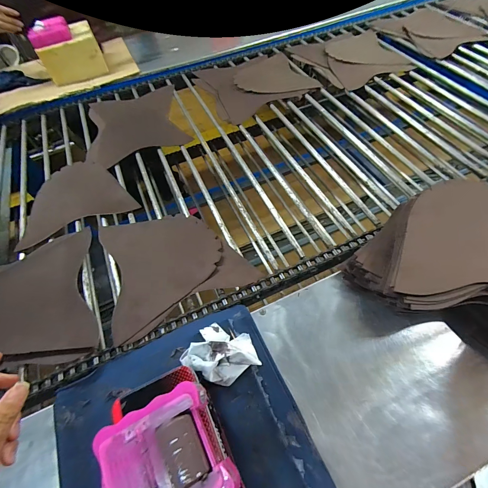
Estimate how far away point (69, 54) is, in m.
0.829
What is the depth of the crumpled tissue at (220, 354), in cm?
40.7
